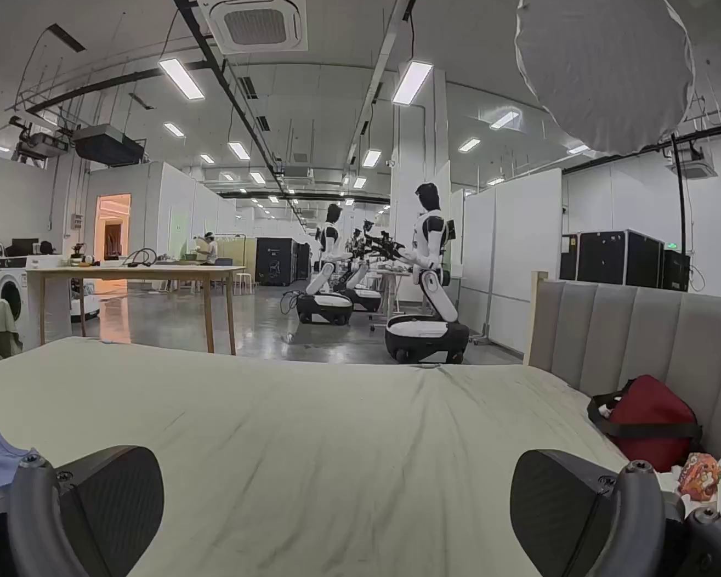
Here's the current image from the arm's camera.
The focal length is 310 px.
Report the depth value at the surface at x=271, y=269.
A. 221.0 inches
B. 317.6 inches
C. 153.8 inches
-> B
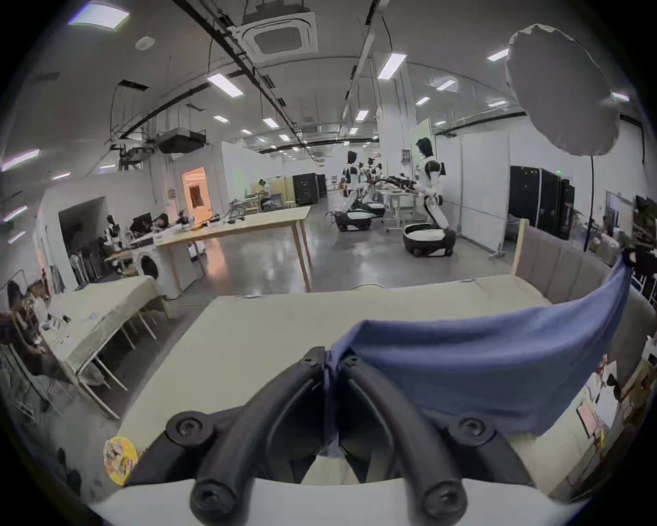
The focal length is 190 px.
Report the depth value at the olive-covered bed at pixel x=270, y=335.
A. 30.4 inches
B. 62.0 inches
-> A
